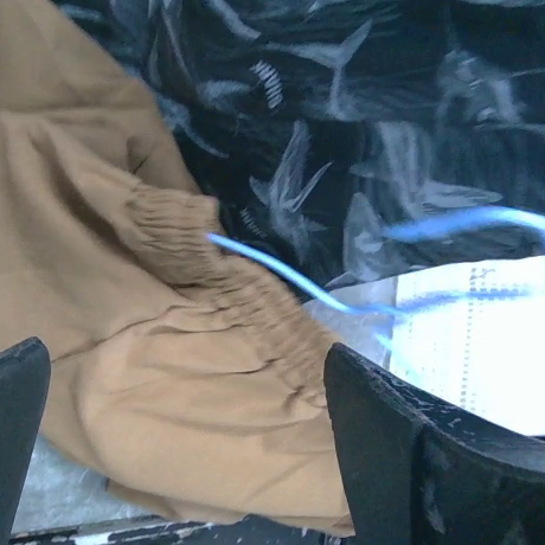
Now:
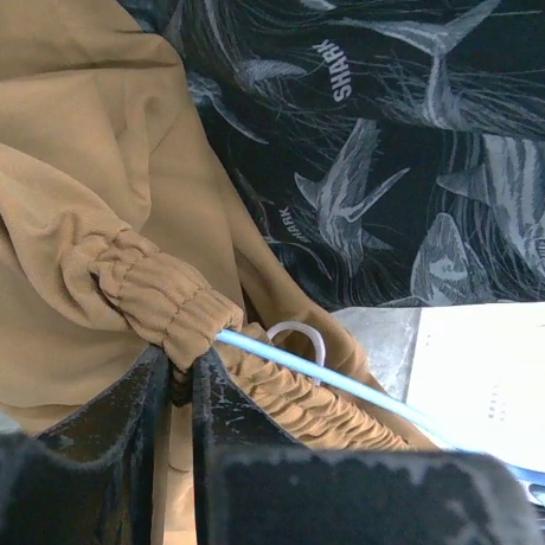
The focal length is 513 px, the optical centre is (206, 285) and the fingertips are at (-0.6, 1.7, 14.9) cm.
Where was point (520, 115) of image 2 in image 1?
[391, 104]
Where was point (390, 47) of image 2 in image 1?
[305, 64]
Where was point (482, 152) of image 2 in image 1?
[380, 142]
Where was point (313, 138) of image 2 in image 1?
[262, 148]
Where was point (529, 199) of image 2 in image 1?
[413, 173]
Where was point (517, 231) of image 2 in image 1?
[408, 199]
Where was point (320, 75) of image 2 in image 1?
[259, 89]
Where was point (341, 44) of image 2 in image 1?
[273, 63]
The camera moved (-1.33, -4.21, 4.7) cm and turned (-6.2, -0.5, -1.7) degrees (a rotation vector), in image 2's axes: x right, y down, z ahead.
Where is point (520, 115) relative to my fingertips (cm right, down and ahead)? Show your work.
In image 1: (391, 104)
Lens distortion: small
Without the rotation = (391, 104) rotated by (6.2, 0.5, 1.7) degrees = (411, 44)
Parallax in x = 411 - 520 = -109 px
Pixels from centre = 411 - 206 = 205 px
Depth = (focal length * move right - pixels from centre * move ahead) / parallax = (513 * (-1.33) - 205 * 4.7) / (-109) = (-682.29 - 963.5) / (-109) = -1645.79 / (-109) = 15.1 cm
Right of the camera ~ 9.4 cm
Down from the camera ~ -5.1 cm
Offset = (right, down, depth) - fingertips = (9.4, -5.1, 15.1) - (-0.6, 1.7, 14.9) = (10.0, -6.8, 0.2) cm
Between the fingers? no
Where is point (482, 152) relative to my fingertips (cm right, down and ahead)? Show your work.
In image 1: (380, 142)
Lens distortion: small
Without the rotation = (380, 142) rotated by (6.2, 0.5, 1.7) degrees = (397, 85)
Parallax in x = 397 - 482 = -85 px
Pixels from centre = 397 - 206 = 191 px
Depth = (focal length * move right - pixels from centre * move ahead) / parallax = (513 * (-1.33) - 191 * 4.7) / (-85) = (-682.29 - 897.7) / (-85) = -1579.99 / (-85) = 18.6 cm
Right of the camera = (x - centre x) * depth / focal length = (482 - 206) * 18.6 / 513 = 10.0 cm
Down from the camera = (y - centre y) * depth / focal length = (152 - 285) * 18.6 / 513 = -4.8 cm
Offset = (right, down, depth) - fingertips = (10.0, -4.8, 18.6) - (-0.6, 1.7, 14.9) = (10.6, -6.5, 3.7) cm
Between the fingers? no
